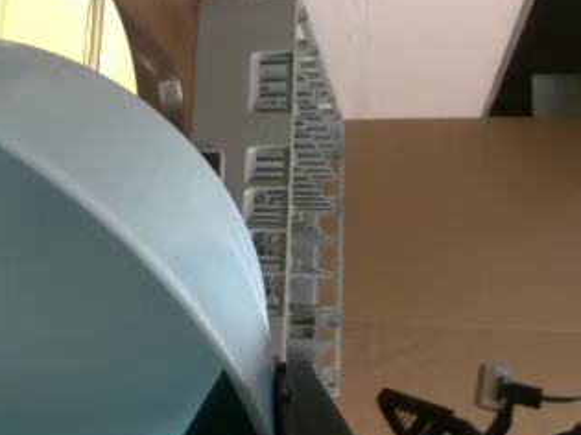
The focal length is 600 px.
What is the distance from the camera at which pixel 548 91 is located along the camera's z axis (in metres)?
1.175

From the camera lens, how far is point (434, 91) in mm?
1064

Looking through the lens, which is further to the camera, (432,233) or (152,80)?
(432,233)

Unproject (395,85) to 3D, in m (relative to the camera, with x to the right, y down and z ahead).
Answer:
(0.182, -0.232, 1.045)

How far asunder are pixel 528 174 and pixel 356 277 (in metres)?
0.383

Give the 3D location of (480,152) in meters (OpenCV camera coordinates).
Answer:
(0.369, -0.130, 1.183)

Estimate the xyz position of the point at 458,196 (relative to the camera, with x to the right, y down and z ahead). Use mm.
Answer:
(323, -43, 1179)

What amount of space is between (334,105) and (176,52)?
1.602 ft

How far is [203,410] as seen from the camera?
7.5cm

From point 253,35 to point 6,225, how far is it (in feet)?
1.614

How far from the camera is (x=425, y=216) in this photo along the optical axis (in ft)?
3.891

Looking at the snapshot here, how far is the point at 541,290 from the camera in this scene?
1.136m

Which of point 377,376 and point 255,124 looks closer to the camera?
point 255,124

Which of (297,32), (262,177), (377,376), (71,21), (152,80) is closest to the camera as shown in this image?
(71,21)

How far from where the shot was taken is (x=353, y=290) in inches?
46.96

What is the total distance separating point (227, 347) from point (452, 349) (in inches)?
45.15

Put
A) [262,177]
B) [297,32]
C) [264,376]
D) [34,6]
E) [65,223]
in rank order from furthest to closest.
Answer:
[297,32], [262,177], [34,6], [65,223], [264,376]

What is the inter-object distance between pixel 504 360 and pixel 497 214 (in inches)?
10.56

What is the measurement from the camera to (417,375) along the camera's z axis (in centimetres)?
115.5

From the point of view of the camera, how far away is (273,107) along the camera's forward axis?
571 mm

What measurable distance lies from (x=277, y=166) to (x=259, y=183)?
0.023 meters

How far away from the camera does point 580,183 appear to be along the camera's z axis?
45.08 inches

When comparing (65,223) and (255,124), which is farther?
(255,124)
